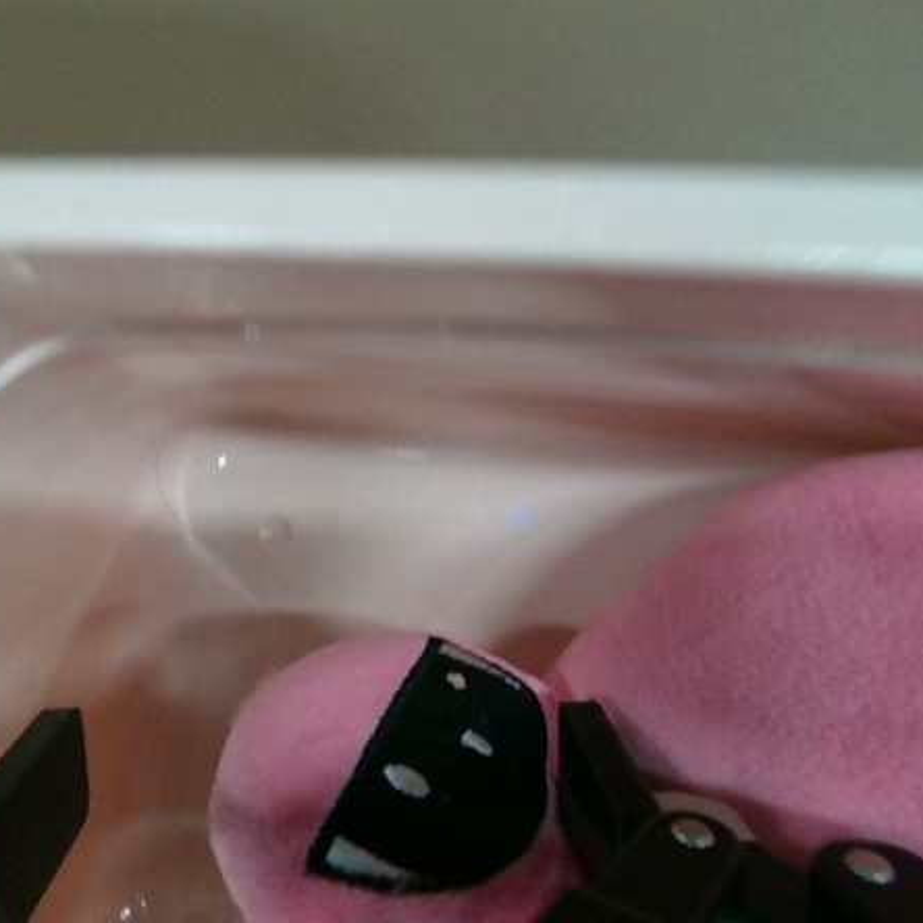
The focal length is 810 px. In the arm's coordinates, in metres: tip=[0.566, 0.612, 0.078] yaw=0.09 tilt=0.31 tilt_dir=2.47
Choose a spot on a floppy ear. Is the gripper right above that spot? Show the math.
Floppy ear: at (383, 793)
Spot straight below the gripper: (324, 720)
Gap right in the picture ≈ 0.016 m
Gap up in the picture ≈ -0.008 m
Picture right, in the arm's axes = (cos(yaw), sin(yaw)) = (cos(0.09), sin(0.09)) = (0.996, 0.090)
Picture up, in the arm's axes = (-sin(yaw), cos(yaw)) = (-0.090, 0.996)
Move = gap right * picture right + gap up * picture up = 0.016 * (0.996, 0.090) + (-0.008) * (-0.090, 0.996) = (0.017, -0.007) m
New position = tip + move = (0.566, 0.612) + (0.017, -0.007) = (0.583, 0.605) m
Length of the move = sqrt(0.017^2 + (-0.007)^2) = 0.018 m
Lined up (within 0.02 m)? 0.018 < 0.02, so yes
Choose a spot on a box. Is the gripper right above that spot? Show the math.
Box: at (107, 435)
Spot straight below the gripper: (324, 720)
Gap right in the picture ≈ -0.064 m
Gap up in the picture ≈ 0.062 m
Picture right, in the arm's axes = (cos(yaw), sin(yaw)) = (cos(0.09), sin(0.09)) = (0.996, 0.090)
Picture up, in the arm's axes = (-sin(yaw), cos(yaw)) = (-0.090, 0.996)
Move = gap right * picture right + gap up * picture up = -0.064 * (0.996, 0.090) + 0.062 * (-0.090, 0.996) = (-0.069, 0.056) m
New position = tip + move = (0.566, 0.612) + (-0.069, 0.056) = (0.497, 0.668) m
Length of the move = sqrt((-0.069)^2 + 0.056^2) = 0.089 m
Lined up (within 0.02 m)? 0.089 >= 0.02, so no
